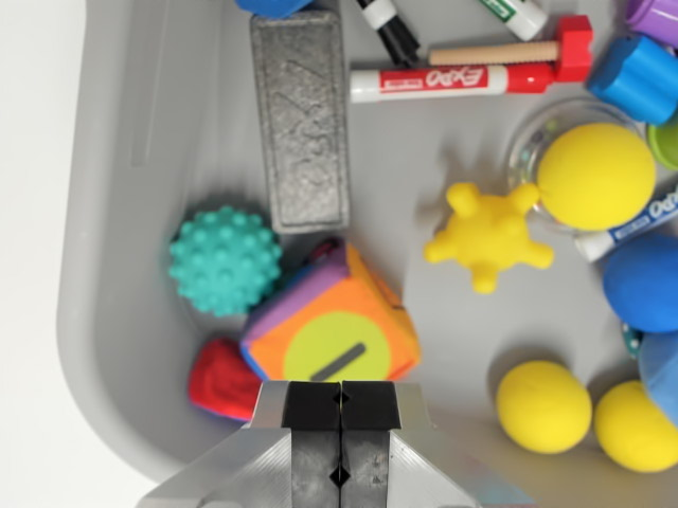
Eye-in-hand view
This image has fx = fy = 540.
What's the camera depth reading for point (202, 349)? Answer in cm.
about 35.6 cm
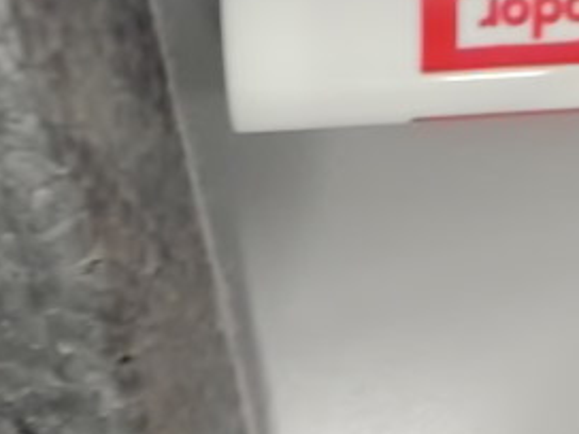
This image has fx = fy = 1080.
What's the camera depth reading for point (367, 226)? Answer in cm.
about 11.4 cm
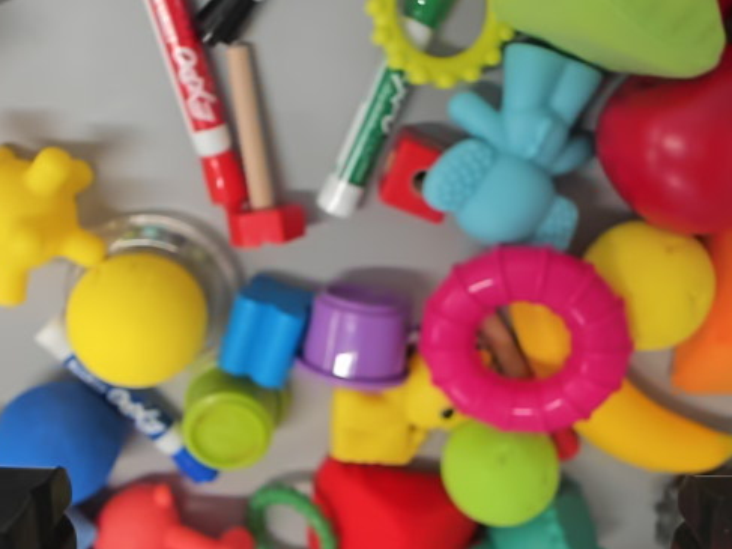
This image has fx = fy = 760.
What's the camera depth reading for point (44, 169)? Answer in cm.
about 33.0 cm
